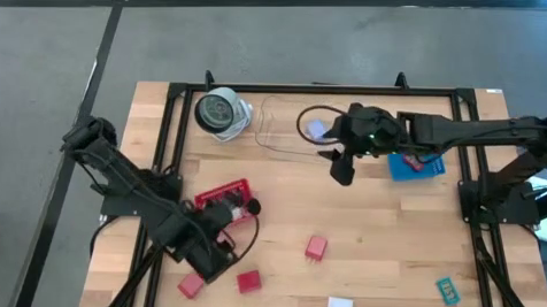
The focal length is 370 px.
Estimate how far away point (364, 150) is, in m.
0.769
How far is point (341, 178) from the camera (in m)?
0.768
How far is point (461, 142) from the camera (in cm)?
68.9
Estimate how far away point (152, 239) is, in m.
0.621
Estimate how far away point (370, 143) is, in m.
0.754
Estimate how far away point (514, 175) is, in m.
0.808
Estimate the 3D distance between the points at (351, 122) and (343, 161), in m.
0.083
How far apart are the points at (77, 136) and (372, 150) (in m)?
0.568
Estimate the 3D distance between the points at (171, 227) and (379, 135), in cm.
40.1
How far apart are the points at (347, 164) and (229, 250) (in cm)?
31.1
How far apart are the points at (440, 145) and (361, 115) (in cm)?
15.8
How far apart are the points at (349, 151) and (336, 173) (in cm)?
6.6
